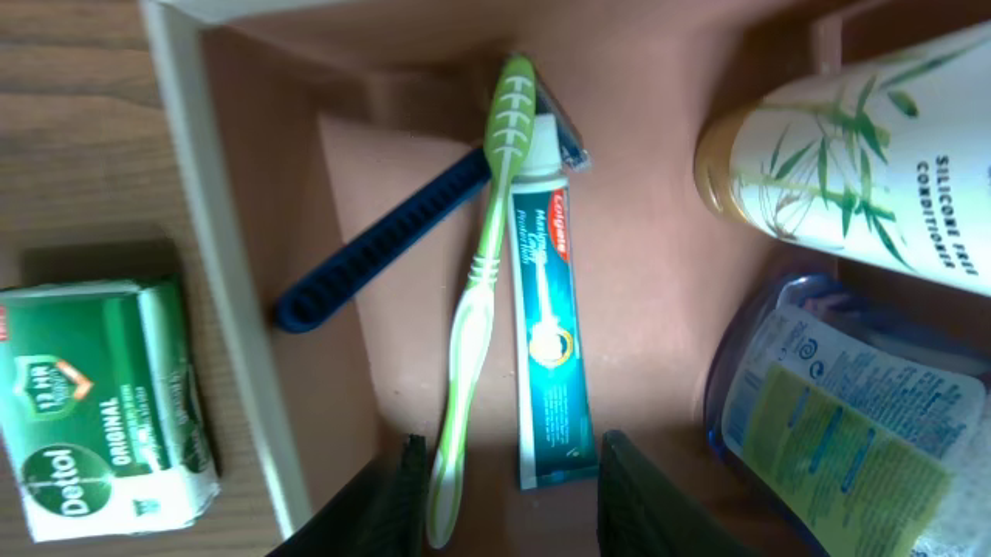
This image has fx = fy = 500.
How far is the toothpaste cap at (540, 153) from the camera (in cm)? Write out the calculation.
True span: about 1.9 cm
Edge pixels: (540, 115), (540, 175)
Span in the image = 175 - 115 = 60 px
Depth = focal length * true span / span in the image = 500 * 1.9 / 60 = 15.8 cm
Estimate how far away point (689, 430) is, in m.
0.209
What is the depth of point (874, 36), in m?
0.164
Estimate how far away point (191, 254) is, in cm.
17.7
